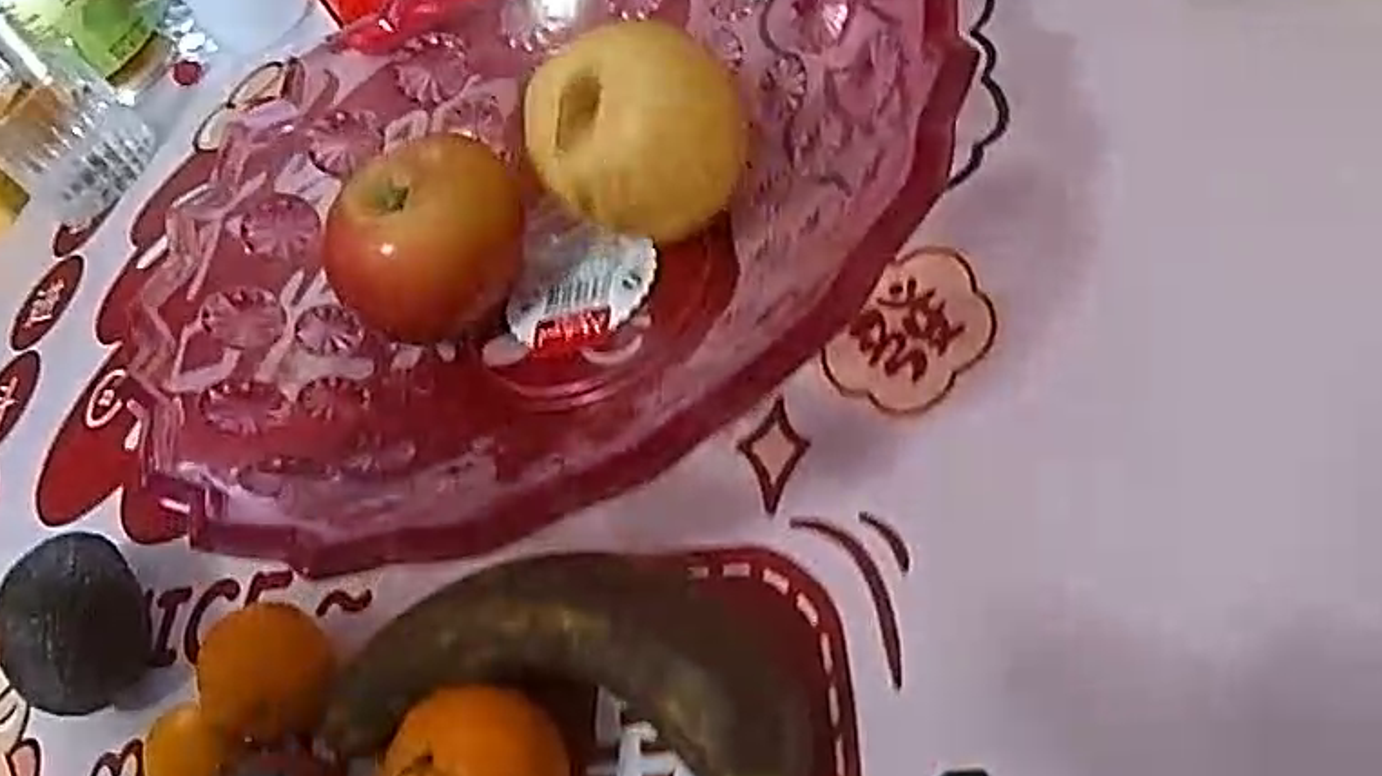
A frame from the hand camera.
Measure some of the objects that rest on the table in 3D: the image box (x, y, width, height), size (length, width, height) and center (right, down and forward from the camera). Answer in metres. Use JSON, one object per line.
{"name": "orange fruit", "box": [194, 604, 142, 141], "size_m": [0.036, 0.030, 0.036], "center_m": [-0.114, 0.083, 0.288]}

